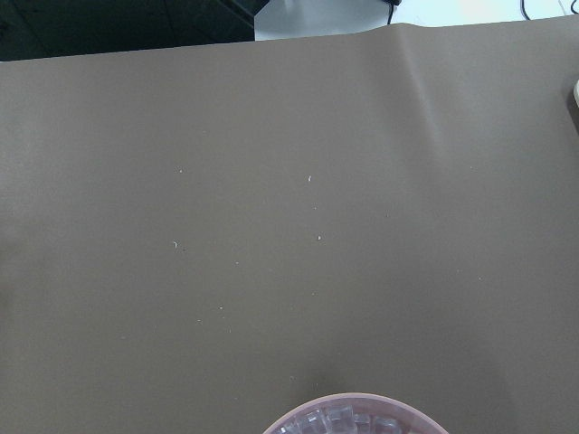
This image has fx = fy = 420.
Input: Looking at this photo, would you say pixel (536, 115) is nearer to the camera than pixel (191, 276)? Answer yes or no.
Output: no
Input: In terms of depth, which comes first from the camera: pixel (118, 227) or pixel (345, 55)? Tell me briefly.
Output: Comparing how far pixel (118, 227) and pixel (345, 55) are from the camera, the nearer is pixel (118, 227).
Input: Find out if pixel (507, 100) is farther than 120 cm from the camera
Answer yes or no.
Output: no
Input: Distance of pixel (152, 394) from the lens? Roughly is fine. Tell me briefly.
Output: The depth of pixel (152, 394) is 40 cm.
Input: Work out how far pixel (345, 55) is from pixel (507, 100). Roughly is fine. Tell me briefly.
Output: The real-world distance between pixel (345, 55) and pixel (507, 100) is approximately 21 cm.
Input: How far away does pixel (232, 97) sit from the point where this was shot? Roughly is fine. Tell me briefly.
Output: Looking through the camera, pixel (232, 97) is about 51 cm away.
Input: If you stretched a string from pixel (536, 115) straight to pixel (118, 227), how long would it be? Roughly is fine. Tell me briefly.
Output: A straight line from pixel (536, 115) to pixel (118, 227) would be 52 cm long.
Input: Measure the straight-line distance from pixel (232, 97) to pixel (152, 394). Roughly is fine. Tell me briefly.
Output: From pixel (232, 97) to pixel (152, 394) it is 34 cm.
